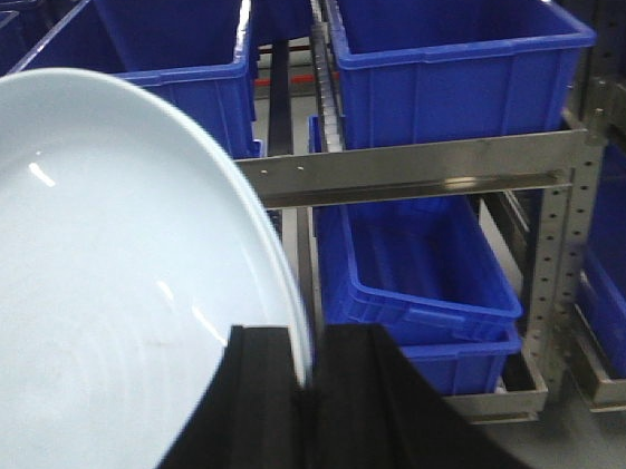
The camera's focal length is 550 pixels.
Pixel (x=195, y=259) closer than pixel (x=472, y=166)? Write 1 for yes and 0 for no.
1
Estimate the distance between the camera and pixel (x=377, y=466). [inches] Tell me briefly.
The distance between the lens and pixel (x=377, y=466) is 3.1 in.
How far away from the viewer does pixel (x=221, y=56) sit, in inches? Use a full sentence.
From the viewpoint of this photo, pixel (x=221, y=56) is 47.7 in away.
